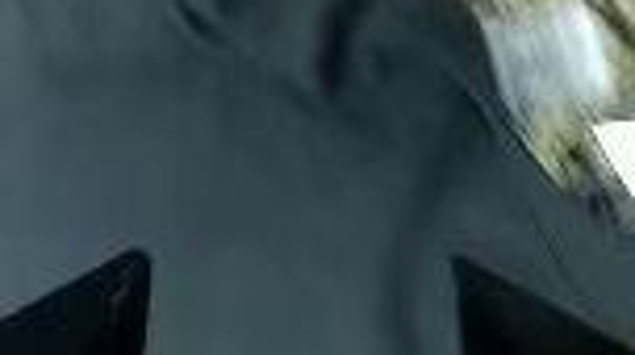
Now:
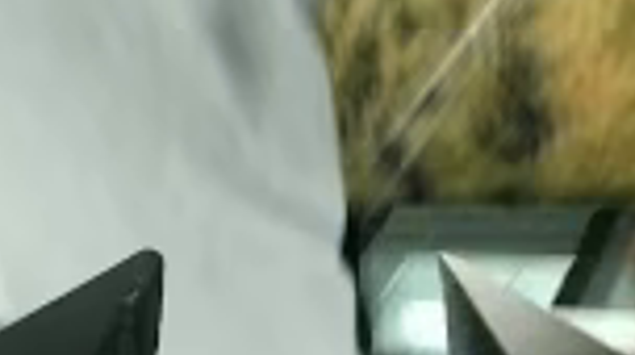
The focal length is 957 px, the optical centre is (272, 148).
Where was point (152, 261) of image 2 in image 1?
on the gripper
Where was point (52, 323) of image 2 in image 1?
on the gripper
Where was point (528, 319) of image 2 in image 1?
on the gripper
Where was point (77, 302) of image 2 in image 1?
on the gripper
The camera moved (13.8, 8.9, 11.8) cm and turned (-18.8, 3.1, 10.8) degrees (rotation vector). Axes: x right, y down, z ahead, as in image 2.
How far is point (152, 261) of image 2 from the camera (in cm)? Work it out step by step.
Match in image 1: it moves with the camera, so can't triangulate
Depth ≈ 15.8 cm
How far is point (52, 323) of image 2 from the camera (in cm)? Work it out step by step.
Match in image 1: it moves with the camera, so can't triangulate
Depth ≈ 12.9 cm
